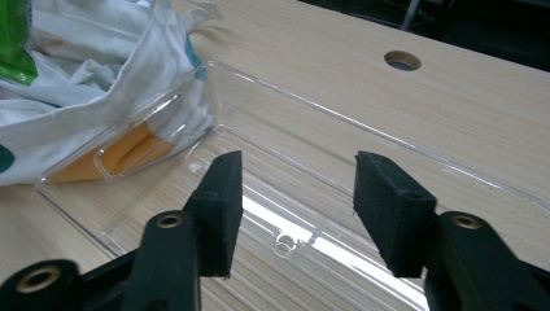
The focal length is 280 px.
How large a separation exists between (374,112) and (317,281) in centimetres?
19.8

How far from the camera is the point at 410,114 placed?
1.031 ft

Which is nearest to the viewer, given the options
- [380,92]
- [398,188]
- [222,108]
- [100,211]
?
[398,188]

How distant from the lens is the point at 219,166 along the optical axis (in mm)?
93

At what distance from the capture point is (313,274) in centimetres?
20.5

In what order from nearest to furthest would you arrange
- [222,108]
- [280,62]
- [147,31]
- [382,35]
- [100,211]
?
[147,31] < [100,211] < [222,108] < [280,62] < [382,35]

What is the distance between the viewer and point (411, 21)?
1421 millimetres

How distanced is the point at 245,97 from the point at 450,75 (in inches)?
10.51

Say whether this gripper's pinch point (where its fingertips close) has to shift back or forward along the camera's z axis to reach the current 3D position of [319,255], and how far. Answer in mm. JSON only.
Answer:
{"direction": "forward", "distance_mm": 101}

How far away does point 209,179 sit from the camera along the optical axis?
85 millimetres

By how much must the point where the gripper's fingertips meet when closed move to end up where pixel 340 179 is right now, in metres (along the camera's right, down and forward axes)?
(0.052, 0.013, 0.145)

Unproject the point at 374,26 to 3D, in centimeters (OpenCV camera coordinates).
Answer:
(15.8, -20.5, 44.2)

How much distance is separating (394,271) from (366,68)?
0.34 metres

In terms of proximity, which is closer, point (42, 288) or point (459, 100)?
point (42, 288)

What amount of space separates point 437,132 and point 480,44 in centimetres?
71.0

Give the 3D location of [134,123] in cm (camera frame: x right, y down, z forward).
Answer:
(-10.1, -2.4, 20.3)

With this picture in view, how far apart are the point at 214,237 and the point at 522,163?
32.6cm

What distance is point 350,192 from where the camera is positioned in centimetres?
24.9

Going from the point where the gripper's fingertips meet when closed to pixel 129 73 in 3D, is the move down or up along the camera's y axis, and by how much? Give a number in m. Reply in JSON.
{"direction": "up", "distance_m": 0.064}

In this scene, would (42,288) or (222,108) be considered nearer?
(42,288)

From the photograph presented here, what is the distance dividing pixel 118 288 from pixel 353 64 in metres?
0.37

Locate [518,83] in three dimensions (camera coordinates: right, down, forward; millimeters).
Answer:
(310, -92, 355)

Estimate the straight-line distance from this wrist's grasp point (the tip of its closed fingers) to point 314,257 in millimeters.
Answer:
123

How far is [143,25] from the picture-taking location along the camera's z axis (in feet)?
0.90

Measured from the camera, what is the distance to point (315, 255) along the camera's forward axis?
213mm

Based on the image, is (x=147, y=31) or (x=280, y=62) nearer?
(x=147, y=31)

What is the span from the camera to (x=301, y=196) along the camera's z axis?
24.6 centimetres
